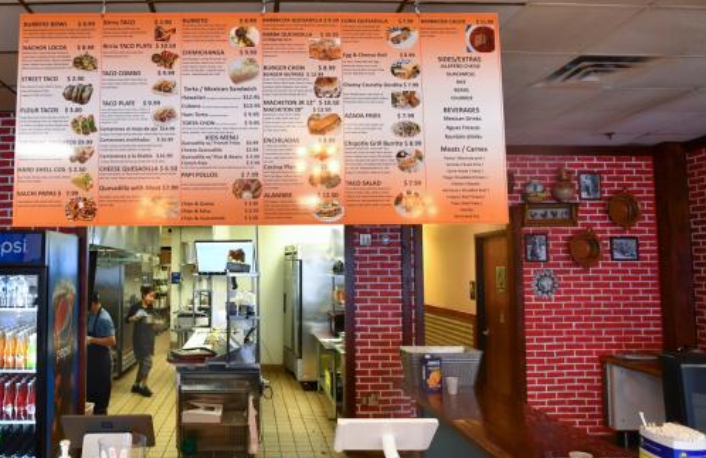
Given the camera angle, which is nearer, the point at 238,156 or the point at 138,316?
the point at 238,156

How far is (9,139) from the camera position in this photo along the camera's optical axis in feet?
15.1

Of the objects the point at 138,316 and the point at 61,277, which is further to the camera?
the point at 138,316

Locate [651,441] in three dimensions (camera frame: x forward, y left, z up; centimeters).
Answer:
(246, -111, -82)

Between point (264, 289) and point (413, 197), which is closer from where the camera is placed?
point (413, 197)

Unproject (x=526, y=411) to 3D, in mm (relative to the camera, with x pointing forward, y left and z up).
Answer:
(4238, -1142, -1267)

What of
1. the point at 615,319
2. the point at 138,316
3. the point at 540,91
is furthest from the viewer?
the point at 138,316

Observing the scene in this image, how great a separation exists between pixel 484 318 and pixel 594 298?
147 cm

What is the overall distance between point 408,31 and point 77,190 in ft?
6.26

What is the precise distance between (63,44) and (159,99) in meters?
0.59

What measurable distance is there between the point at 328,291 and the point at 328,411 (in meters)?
2.15

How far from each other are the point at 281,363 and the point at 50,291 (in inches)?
296

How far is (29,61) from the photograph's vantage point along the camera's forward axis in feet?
8.88

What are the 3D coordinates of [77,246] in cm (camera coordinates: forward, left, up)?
(439, 229, -14)

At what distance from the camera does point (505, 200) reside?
315 centimetres

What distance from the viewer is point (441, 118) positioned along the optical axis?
3080 millimetres

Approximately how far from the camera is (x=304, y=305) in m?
9.28

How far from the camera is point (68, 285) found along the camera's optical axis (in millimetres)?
4201

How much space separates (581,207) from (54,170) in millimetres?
5737

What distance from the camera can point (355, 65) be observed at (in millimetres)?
3016

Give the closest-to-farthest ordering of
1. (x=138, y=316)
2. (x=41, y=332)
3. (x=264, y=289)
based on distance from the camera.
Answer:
1. (x=41, y=332)
2. (x=138, y=316)
3. (x=264, y=289)

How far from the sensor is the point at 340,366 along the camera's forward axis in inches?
293

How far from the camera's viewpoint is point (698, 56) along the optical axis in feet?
13.7
